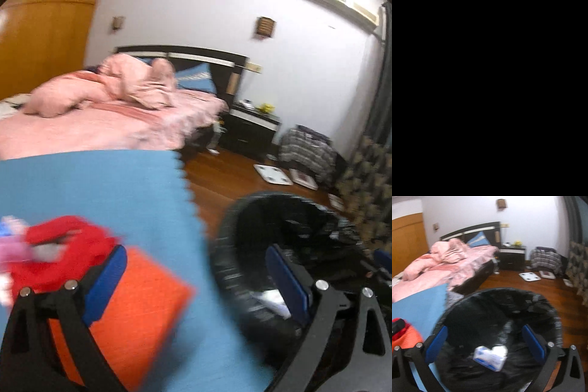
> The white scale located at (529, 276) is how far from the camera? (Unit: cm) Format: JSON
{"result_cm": 150.1}
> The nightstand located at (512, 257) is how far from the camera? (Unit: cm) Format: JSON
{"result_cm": 161.3}
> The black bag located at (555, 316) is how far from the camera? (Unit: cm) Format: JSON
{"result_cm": 18.6}
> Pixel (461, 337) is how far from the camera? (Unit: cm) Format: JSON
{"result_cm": 27.9}
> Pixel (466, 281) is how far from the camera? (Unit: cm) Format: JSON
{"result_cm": 106.1}
